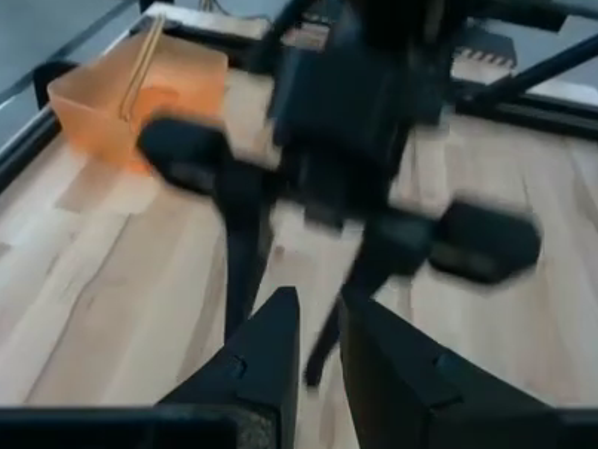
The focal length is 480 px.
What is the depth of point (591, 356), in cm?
40.7
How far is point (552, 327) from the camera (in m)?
0.424
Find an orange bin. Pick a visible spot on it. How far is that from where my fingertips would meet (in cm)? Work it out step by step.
Where the fingertips would meet: pixel (320, 307), depth ≈ 11.0 cm
Orange bin: pixel (109, 94), depth ≈ 56.1 cm
Ahead = object depth − fingertip depth = 56.1 − 11.0 = 45.1 cm
Right of the fingertips ≈ -20.5 cm
Down from the fingertips ≈ -16.9 cm
Total distance = √(ahead² + right² + down²) = √(45.1² + (-20.5)² + (-16.9)²) = 52.3 cm
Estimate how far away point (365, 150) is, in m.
0.190
